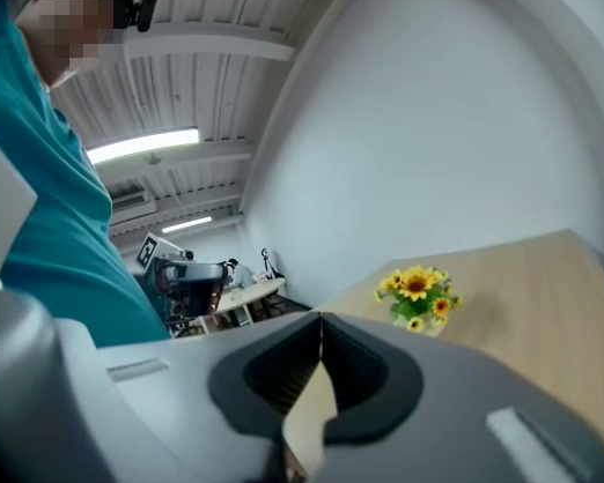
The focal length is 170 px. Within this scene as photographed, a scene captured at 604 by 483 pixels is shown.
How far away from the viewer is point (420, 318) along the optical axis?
28.8 cm

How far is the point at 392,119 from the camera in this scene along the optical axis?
788 millimetres

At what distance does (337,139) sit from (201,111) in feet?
5.919

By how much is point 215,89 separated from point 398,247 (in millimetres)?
2437

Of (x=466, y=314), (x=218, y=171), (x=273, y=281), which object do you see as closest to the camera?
(x=466, y=314)

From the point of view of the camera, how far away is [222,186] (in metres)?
4.001

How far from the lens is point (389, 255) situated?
43.96 inches

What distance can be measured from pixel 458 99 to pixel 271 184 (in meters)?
2.440

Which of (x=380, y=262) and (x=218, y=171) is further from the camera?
(x=218, y=171)

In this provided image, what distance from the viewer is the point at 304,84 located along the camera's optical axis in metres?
1.293

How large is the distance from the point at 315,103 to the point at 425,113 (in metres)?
1.008

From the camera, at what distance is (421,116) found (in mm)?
644

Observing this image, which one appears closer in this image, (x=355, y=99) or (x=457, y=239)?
(x=457, y=239)

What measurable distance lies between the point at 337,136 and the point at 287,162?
895 millimetres

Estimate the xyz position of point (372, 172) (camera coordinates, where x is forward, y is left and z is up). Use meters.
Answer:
(1.045, -0.463, 0.459)

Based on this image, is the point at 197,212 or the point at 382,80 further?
the point at 197,212

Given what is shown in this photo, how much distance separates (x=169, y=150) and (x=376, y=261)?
297.1 cm

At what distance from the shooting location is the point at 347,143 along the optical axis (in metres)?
1.138

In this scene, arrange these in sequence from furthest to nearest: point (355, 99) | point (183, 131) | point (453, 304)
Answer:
point (183, 131) > point (355, 99) > point (453, 304)

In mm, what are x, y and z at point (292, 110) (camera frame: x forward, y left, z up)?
(1587, 132, 1410)

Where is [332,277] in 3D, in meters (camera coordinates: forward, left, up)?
(1.844, -0.328, -0.398)

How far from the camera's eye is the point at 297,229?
2210 mm

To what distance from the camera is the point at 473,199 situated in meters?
0.570
